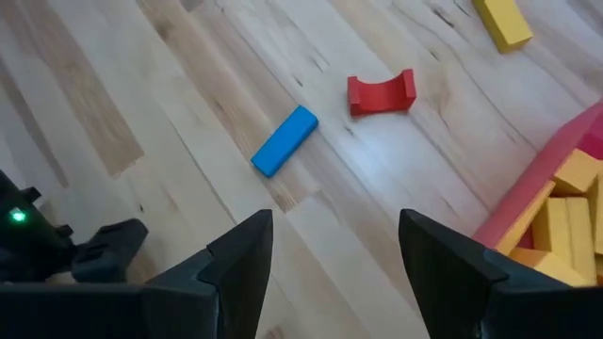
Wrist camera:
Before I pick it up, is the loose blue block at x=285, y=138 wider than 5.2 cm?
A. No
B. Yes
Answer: A
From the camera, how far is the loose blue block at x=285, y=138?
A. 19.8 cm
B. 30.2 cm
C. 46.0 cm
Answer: B
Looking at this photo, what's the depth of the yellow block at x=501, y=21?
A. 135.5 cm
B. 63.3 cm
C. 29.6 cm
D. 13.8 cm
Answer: C
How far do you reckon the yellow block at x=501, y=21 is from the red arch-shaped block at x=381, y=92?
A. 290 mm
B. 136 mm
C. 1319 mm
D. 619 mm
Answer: B
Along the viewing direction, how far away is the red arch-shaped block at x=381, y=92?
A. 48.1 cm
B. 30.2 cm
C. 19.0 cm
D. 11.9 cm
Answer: B
